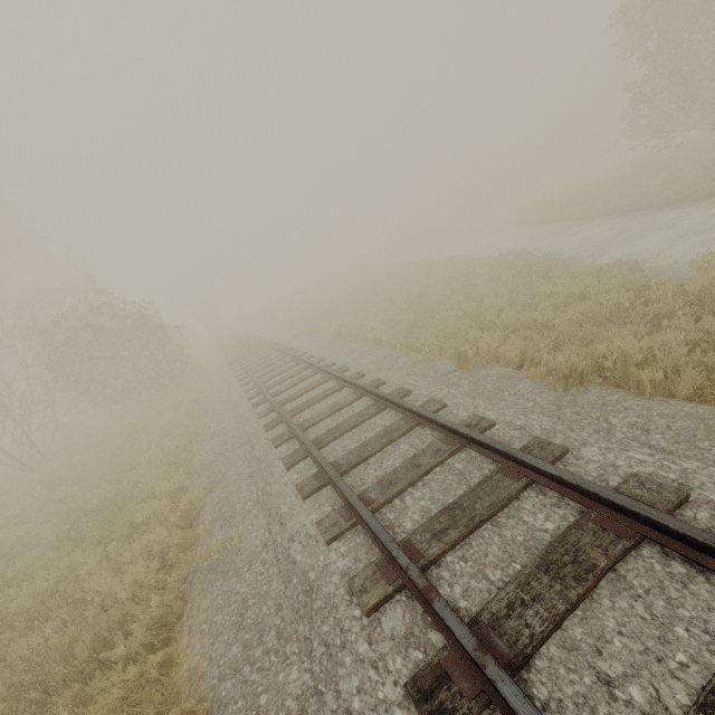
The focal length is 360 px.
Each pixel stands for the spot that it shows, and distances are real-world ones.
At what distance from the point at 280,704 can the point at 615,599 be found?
2517 millimetres

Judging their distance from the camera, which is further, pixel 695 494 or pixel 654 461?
pixel 654 461

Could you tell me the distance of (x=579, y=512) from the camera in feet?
9.83

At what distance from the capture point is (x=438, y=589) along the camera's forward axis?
2.88 metres

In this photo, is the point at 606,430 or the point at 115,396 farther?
the point at 115,396

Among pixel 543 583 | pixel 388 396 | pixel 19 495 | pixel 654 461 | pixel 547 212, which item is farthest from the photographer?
pixel 547 212

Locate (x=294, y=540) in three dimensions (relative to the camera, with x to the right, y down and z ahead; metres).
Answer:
(-0.73, 2.11, 4.13)

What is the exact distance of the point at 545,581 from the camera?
255cm

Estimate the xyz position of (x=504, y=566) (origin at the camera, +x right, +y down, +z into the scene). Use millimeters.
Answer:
(1159, 1653, 2820)

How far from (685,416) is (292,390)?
7.65 m

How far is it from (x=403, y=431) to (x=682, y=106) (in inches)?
1052

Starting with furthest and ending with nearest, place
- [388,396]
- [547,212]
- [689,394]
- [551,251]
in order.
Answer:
[547,212] > [551,251] > [388,396] > [689,394]

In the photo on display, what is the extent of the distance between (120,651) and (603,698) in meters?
4.91

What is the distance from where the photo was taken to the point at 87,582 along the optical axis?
5258 millimetres

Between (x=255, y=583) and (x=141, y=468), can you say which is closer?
(x=255, y=583)

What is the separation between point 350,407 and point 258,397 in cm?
415

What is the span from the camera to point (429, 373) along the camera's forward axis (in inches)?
284

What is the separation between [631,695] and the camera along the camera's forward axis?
191 cm

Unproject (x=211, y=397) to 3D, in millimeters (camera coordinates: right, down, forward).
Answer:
(-5343, 1453, 13102)

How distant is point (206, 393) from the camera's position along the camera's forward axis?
14.2 meters

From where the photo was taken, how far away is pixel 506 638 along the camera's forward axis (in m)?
2.33

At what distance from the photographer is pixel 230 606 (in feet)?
12.4
